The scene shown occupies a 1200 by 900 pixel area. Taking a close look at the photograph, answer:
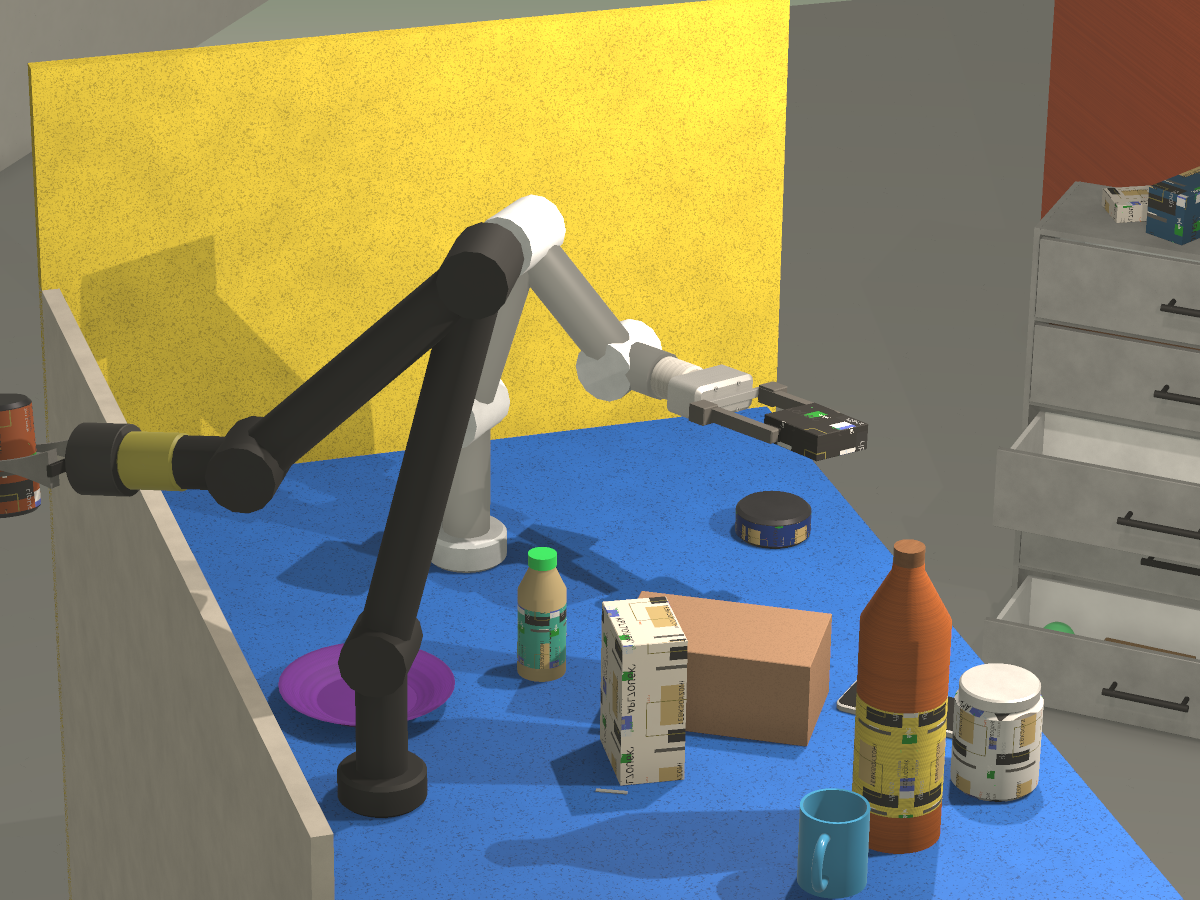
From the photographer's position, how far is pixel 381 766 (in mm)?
3978

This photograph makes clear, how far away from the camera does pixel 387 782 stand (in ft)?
13.05

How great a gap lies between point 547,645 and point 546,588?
6.4 cm

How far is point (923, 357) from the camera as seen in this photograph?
723.8 centimetres

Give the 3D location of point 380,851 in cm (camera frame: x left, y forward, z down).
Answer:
(21.2, 392.8, 38.8)

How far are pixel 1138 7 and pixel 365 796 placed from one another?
3192 mm

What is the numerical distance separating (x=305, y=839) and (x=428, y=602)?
0.94m

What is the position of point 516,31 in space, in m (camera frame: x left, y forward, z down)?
(0.094, 4.576, -0.471)

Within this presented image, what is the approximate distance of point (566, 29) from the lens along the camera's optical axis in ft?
15.07

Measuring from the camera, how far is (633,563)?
4494mm

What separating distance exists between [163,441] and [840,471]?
3075 millimetres

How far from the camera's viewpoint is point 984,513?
666.8cm

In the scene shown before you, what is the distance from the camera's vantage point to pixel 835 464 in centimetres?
683.0

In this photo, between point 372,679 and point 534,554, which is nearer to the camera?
point 372,679

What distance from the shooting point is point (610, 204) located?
4702mm

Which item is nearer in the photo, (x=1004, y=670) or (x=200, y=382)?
(x=1004, y=670)

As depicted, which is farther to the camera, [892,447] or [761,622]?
[892,447]

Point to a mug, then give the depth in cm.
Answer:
(833, 843), 383.5 cm
